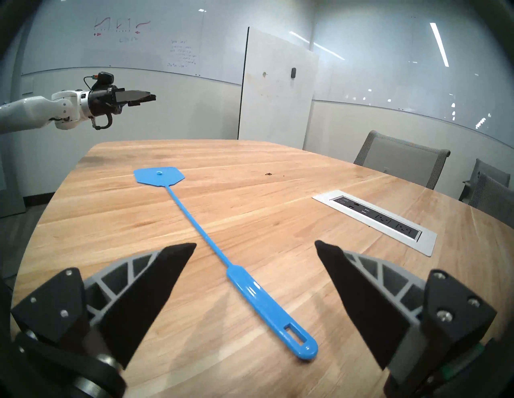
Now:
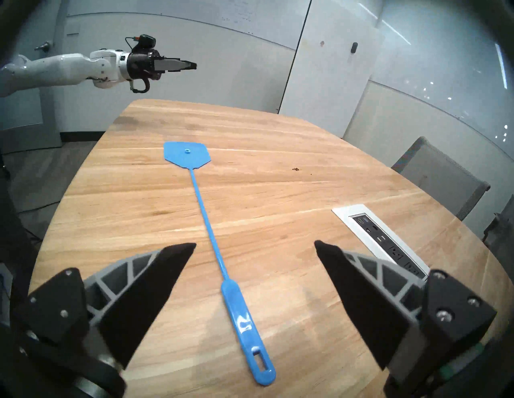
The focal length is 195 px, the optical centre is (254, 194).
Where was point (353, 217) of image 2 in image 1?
[334, 199]
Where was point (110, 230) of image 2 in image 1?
[92, 246]
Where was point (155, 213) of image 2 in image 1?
[138, 225]
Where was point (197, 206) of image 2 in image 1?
[182, 213]
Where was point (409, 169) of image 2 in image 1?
[369, 158]
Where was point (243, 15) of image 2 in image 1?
[188, 58]
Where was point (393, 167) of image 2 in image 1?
[354, 162]
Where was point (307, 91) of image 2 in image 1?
[260, 119]
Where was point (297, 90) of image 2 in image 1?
[251, 120]
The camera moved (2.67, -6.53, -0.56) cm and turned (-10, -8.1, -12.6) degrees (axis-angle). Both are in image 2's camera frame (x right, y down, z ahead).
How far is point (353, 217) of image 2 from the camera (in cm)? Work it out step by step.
Same point in image 1: (334, 199)
Lens distortion: small
Corrected for the turn = (334, 199) rotated by (10, 8.1, 12.6) degrees = (369, 186)
Shift in y = 186 - 217 = -31 px
Pixels from centre = 186 - 194 = -8 px
Depth = (focal length * move down - pixels from centre * move ahead) / shift = (195 * (-6.53) - (-8) * (-0.56)) / (-31) = (-1273.35 - 4.48) / (-31) = -1277.83 / (-31) = 41.2 cm
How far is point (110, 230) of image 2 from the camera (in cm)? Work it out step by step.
Same point in image 1: (92, 246)
Lens distortion: too large to triangulate
Estimated depth: about 24.2 cm
